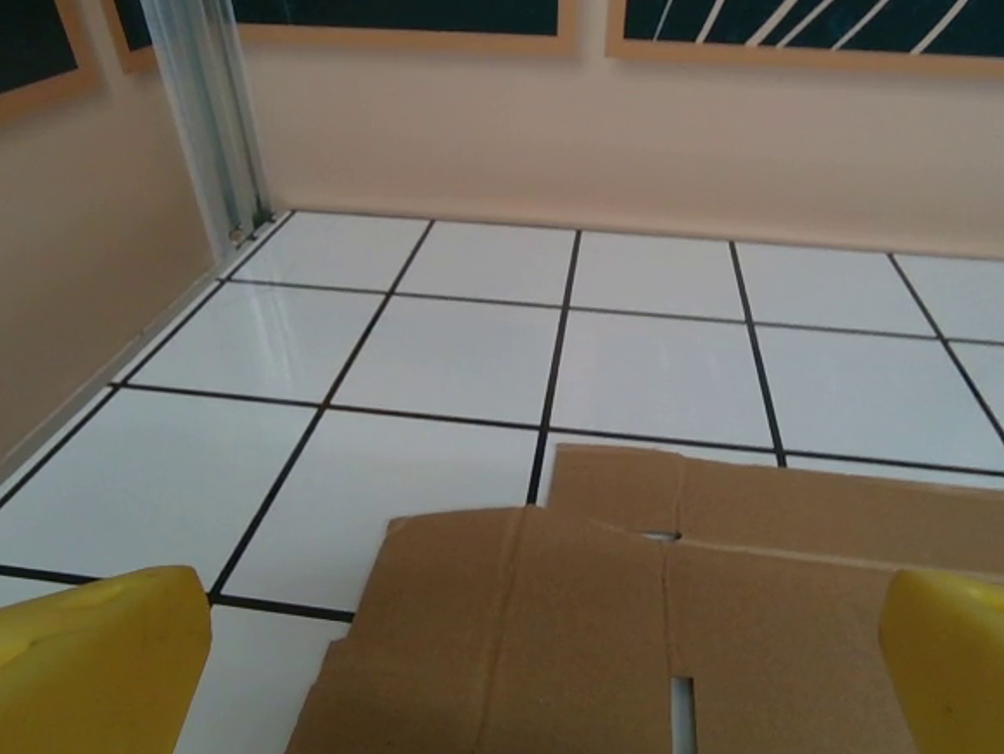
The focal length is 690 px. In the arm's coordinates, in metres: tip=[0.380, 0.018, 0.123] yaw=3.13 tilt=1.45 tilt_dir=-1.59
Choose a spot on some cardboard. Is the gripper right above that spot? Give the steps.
Cardboard: pixel (521, 633)
Where the gripper would land: below the picture
Gap right in the picture ~ -0.003 m
Gap up in the picture ~ 0.071 m
Picture right, in the arm's axes = (cos(yaw), sin(yaw)) = (cos(3.13), sin(3.13)) = (-1.000, 0.012)
Picture up, in the arm's axes = (-sin(yaw), cos(yaw)) = (-0.012, -1.000)
Move = gap right * picture right + gap up * picture up = -0.003 * (-1.000, 0.012) + 0.071 * (-0.012, -1.000) = (0.002, -0.071) m
New position = tip + move = (0.380, 0.018) + (0.002, -0.071) = (0.382, -0.053) m
Distance to move = sqrt(0.002**2 + (-0.071)**2) = 0.071 m
Lined up (within 0.02 m)? 0.071 >= 0.02, so no
